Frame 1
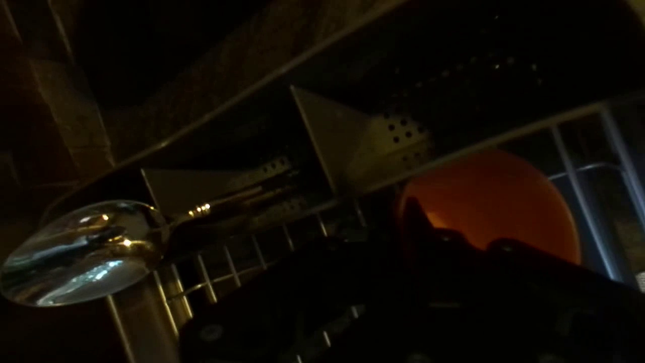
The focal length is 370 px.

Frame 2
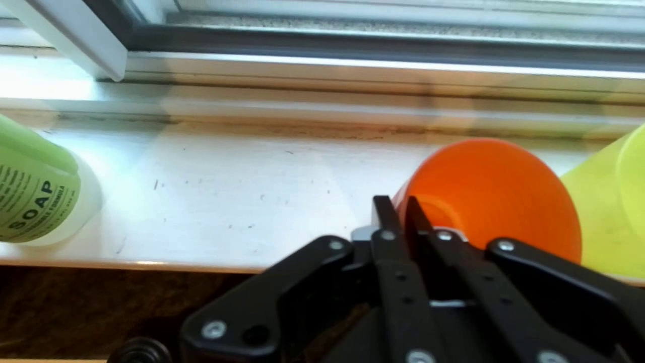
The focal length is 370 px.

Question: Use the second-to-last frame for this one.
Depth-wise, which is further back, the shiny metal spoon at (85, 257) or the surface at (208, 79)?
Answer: the surface at (208, 79)

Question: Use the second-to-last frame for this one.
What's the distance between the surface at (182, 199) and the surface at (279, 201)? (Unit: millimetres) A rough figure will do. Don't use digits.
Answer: fifty millimetres

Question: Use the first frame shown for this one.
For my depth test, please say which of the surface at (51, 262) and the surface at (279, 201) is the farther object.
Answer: the surface at (279, 201)

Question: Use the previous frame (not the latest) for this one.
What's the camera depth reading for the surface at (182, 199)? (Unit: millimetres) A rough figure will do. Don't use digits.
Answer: one hundred ninety-three millimetres

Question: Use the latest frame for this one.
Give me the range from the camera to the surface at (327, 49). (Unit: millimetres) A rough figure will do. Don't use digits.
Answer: two hundred twenty millimetres

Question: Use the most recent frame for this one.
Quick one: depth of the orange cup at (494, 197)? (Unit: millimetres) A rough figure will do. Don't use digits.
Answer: one hundred ninety-four millimetres

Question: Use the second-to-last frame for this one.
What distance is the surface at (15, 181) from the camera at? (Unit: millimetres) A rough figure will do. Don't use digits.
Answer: three hundred twenty millimetres

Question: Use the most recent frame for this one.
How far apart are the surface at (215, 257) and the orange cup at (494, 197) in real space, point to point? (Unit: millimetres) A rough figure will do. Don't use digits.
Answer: one hundred sixty-six millimetres

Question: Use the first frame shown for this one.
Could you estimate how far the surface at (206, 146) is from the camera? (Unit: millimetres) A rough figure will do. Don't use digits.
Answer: one hundred seventy-eight millimetres

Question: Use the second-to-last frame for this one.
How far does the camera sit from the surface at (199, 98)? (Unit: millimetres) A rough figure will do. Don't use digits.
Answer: three hundred forty-one millimetres

